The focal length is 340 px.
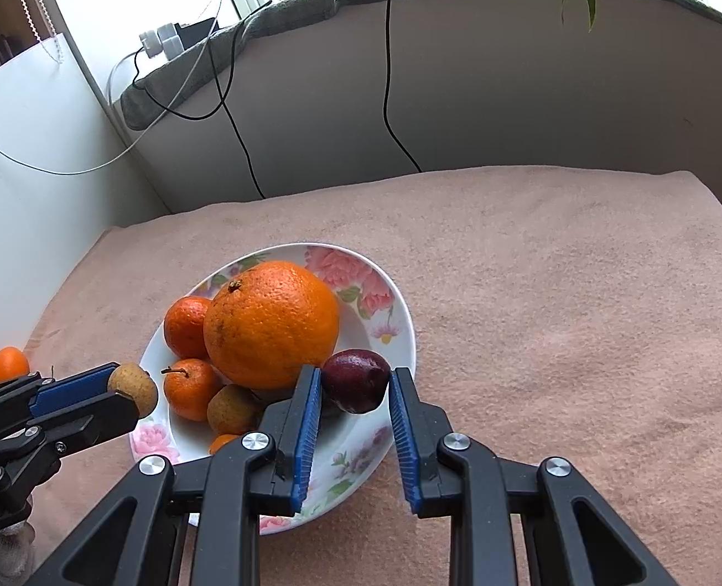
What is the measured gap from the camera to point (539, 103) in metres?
0.32

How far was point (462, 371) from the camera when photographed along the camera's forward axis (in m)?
0.17

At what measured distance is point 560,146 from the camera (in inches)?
13.63

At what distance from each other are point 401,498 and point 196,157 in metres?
0.55

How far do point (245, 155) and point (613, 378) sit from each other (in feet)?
1.65

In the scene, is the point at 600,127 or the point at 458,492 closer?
the point at 458,492

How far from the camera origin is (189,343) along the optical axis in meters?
0.18

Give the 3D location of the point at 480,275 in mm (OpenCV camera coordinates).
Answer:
(74, -11, 203)

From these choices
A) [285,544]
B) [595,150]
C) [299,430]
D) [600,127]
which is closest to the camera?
[299,430]

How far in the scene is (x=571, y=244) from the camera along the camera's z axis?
0.641 ft

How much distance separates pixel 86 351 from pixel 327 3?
46.7 centimetres

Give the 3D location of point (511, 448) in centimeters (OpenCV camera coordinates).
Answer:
(6.9, 7.0, 13.2)

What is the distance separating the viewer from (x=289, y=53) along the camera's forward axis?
1.083ft

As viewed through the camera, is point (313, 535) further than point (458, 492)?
Yes

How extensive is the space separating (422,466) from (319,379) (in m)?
0.05

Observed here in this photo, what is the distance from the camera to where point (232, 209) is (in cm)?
34.9

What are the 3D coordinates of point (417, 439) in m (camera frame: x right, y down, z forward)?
(0.015, 0.037, 0.081)

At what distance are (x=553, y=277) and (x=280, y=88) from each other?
380 millimetres

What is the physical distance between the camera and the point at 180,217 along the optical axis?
385 millimetres

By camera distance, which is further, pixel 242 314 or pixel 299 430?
pixel 242 314

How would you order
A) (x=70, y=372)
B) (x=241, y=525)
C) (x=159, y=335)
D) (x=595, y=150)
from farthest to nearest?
(x=595, y=150), (x=70, y=372), (x=159, y=335), (x=241, y=525)

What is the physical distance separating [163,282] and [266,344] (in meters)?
0.22

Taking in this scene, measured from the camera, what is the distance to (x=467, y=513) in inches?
2.20
